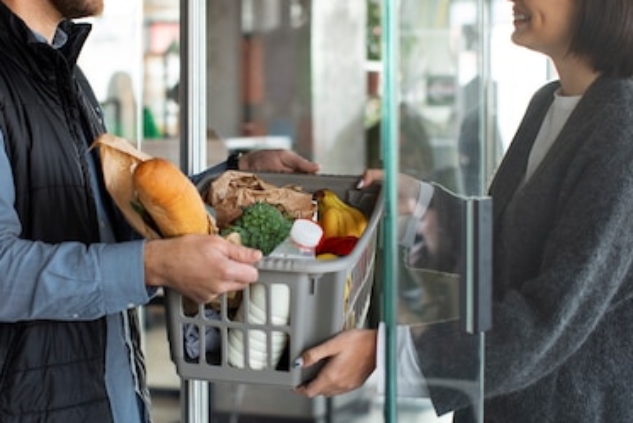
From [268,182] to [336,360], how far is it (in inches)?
17.1

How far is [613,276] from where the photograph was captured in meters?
1.54

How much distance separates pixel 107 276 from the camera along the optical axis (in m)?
1.62

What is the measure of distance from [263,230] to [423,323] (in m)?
0.22

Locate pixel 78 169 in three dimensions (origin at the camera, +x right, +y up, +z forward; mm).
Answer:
(-337, 60, 1822)

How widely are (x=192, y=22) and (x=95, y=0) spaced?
0.17m

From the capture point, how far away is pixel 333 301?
1452 millimetres

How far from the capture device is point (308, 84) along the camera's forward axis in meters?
5.58

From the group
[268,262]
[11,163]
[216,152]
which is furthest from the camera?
[216,152]

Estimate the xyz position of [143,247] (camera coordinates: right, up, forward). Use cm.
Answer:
(-21, -4, 159)

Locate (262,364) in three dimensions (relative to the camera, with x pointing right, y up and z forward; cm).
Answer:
(-6, -18, 149)

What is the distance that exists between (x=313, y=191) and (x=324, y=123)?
3.70m

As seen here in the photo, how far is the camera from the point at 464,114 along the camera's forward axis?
1572 mm

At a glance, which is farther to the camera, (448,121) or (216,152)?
(216,152)

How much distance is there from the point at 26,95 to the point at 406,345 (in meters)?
0.67

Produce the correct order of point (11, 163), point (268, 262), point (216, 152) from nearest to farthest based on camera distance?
1. point (268, 262)
2. point (11, 163)
3. point (216, 152)

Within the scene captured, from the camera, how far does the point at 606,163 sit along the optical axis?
60.1 inches

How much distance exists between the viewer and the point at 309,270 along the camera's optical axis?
141 cm

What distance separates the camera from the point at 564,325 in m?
1.53

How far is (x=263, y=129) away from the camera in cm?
563

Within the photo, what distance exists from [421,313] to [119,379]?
571mm

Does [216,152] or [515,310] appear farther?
[216,152]
